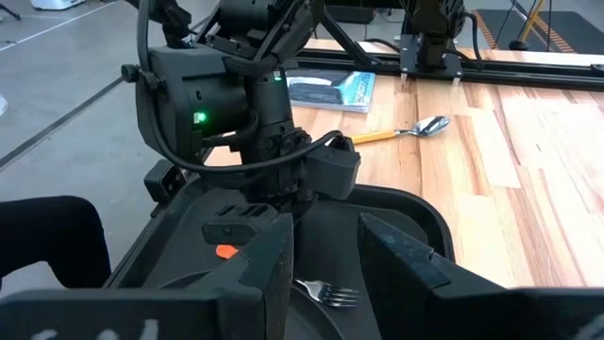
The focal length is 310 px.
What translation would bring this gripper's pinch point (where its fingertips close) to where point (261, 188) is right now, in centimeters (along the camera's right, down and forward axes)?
(-4.3, -0.3, 16.3)

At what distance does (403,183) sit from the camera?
1.452 ft

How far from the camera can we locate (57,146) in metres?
1.878

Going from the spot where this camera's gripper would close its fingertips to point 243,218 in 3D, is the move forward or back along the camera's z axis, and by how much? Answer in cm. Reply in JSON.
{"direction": "forward", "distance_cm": 12.0}

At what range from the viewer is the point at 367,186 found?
41.4 cm

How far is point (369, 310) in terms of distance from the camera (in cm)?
31.1

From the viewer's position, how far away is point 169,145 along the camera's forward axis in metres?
0.219

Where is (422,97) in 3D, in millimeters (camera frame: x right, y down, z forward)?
(245, -146, 606)

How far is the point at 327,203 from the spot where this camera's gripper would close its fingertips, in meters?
0.313

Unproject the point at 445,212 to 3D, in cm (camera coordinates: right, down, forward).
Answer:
(19.4, 5.4, 40.4)

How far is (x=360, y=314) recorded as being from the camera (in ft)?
1.007

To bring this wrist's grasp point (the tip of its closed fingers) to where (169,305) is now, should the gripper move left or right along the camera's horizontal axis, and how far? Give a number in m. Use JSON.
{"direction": "left", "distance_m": 0.026}

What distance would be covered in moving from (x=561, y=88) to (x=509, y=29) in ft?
9.977

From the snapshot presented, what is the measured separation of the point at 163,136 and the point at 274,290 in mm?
184

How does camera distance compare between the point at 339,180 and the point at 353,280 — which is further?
the point at 353,280

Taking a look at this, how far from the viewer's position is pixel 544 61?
0.691 meters

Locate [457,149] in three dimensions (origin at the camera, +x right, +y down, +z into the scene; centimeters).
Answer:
(25.5, -3.5, 49.2)

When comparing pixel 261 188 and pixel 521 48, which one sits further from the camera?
pixel 521 48

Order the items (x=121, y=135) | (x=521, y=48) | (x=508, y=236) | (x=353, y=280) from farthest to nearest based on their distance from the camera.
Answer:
(x=121, y=135)
(x=521, y=48)
(x=508, y=236)
(x=353, y=280)

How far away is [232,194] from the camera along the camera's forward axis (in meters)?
0.439

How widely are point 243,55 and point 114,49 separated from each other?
11.128 feet

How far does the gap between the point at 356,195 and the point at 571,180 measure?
0.317 metres

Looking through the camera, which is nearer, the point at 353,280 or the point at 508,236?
the point at 353,280

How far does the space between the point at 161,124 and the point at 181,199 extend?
0.729 feet

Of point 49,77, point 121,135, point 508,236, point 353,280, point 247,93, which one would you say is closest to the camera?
point 247,93

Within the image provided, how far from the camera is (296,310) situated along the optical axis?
31.2 cm

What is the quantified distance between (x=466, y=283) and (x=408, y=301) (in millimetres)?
15
